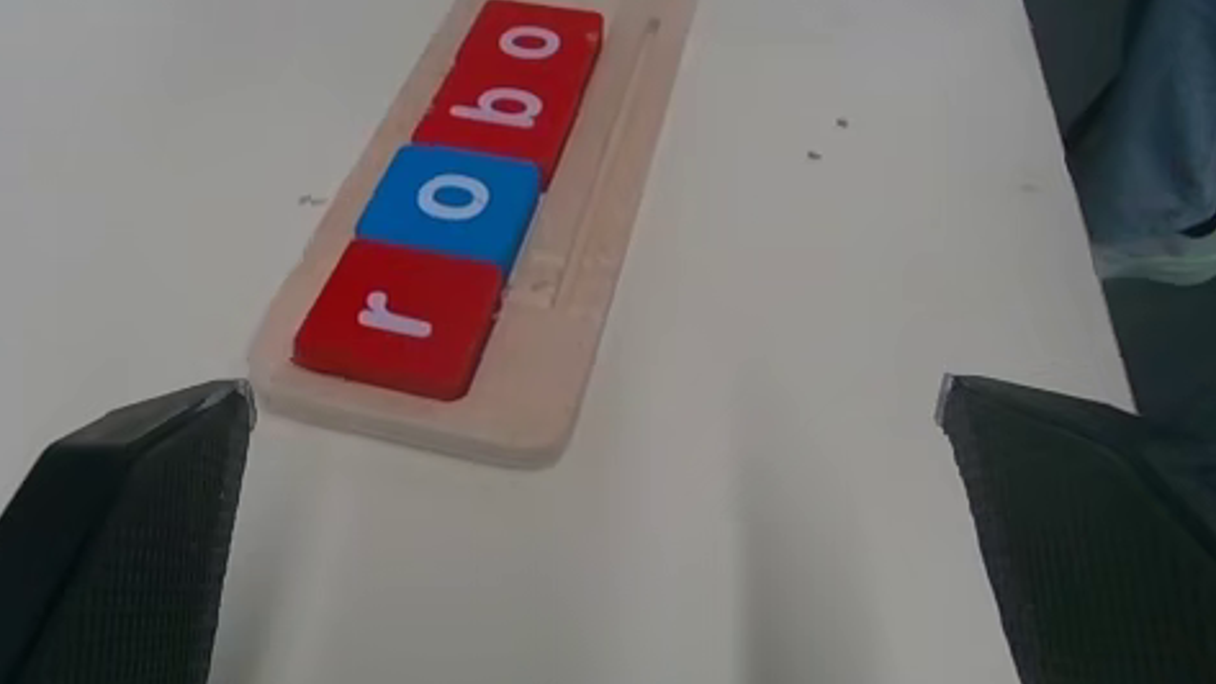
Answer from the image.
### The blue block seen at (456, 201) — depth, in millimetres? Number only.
213

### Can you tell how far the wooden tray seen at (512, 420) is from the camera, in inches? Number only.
7.3

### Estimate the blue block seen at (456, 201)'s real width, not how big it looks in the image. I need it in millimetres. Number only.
33

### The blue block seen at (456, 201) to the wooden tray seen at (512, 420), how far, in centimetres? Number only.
5.3

